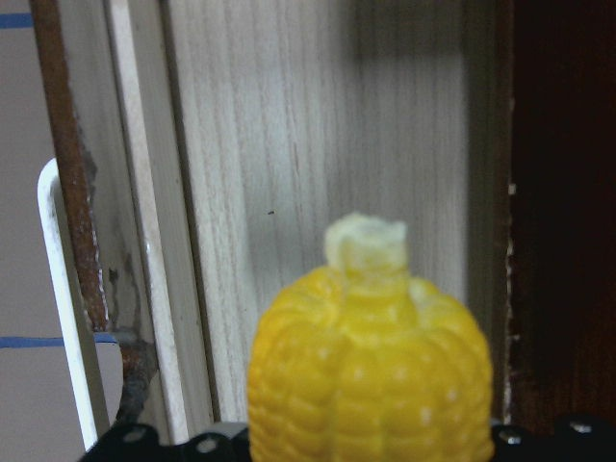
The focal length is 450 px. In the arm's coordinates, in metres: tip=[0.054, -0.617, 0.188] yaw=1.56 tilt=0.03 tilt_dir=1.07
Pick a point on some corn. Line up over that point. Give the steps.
Corn: at (371, 368)
Spot straight below the gripper: (331, 326)
Gap right in the picture: about 0.002 m
Gap up in the picture: about 0.032 m, ignoring height (the point only appears below the landing spot because of the viewpoint)
Picture right, in the arm's axes = (cos(yaw), sin(yaw)) = (cos(1.56), sin(1.56)) = (0.011, 1.000)
Picture up, in the arm's axes = (-sin(yaw), cos(yaw)) = (-1.000, 0.011)
Move = gap right * picture right + gap up * picture up = 0.002 * (0.011, 1.000) + 0.032 * (-1.000, 0.011) = (-0.032, 0.002) m
Goal = tip + move = (0.054, -0.617) + (-0.032, 0.002) = (0.022, -0.615) m
Length of the move = sqrt((-0.032)^2 + 0.002^2) = 0.032 m
Already lined up (within 0.02 m)? 0.032 >= 0.02, so no
